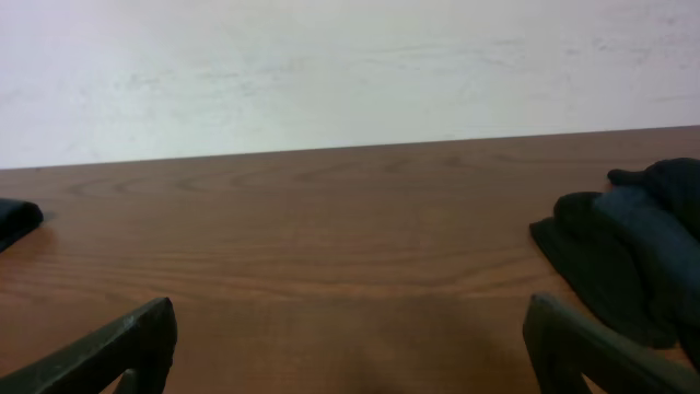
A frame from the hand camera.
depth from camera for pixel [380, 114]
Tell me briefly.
564 millimeters from the camera.
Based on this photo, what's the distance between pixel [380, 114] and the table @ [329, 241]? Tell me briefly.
258 millimeters or so.
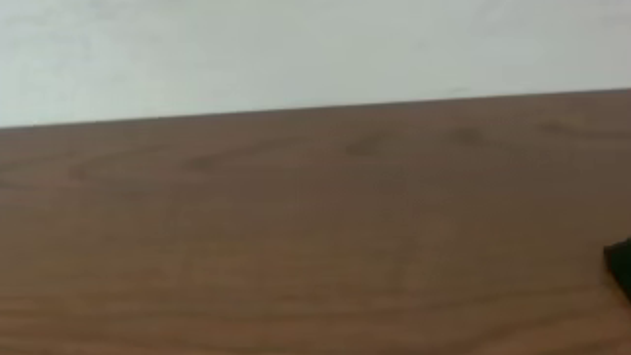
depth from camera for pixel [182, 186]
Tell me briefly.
490 millimeters from the camera.
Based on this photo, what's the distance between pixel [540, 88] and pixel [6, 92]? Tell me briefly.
501 millimeters or so.
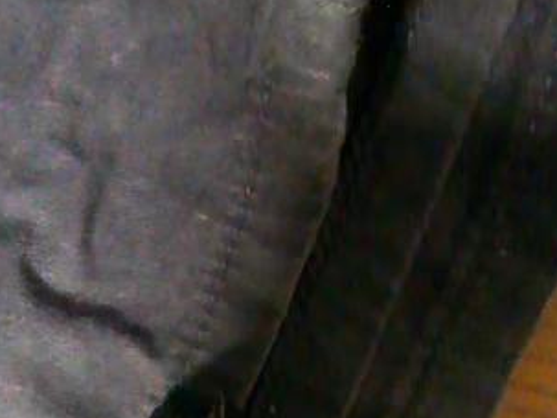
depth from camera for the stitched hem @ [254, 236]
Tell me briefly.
95 millimeters from the camera.
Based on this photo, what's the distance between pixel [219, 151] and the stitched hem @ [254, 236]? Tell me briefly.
14 millimeters or so.
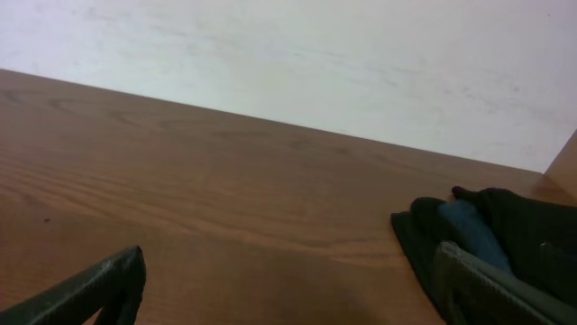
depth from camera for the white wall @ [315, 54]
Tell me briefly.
536 millimeters from the camera.
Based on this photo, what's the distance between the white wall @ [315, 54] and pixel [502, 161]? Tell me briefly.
455 millimeters or so.
